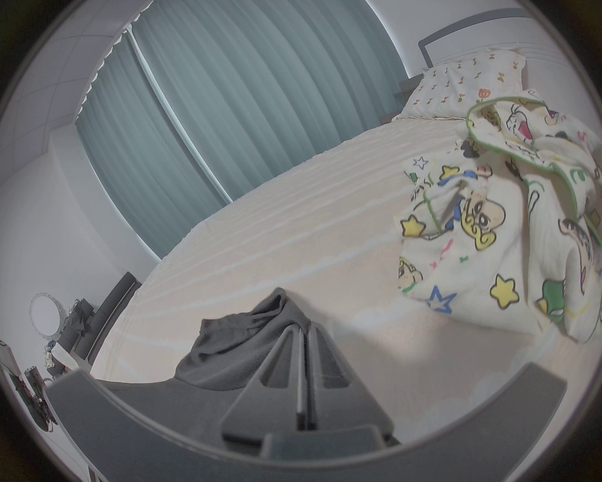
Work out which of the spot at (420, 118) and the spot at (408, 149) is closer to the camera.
The spot at (408, 149).
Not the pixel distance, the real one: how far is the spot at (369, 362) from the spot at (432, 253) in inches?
Around 3.5 inches.
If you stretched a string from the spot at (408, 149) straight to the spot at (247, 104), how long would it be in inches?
Around 47.6 inches.
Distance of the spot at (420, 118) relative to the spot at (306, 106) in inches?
Around 30.9 inches.
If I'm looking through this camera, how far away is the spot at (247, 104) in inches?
Around 37.6 inches.
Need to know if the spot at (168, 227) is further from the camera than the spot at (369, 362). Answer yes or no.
Yes.
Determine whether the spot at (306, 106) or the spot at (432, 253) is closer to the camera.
The spot at (432, 253).
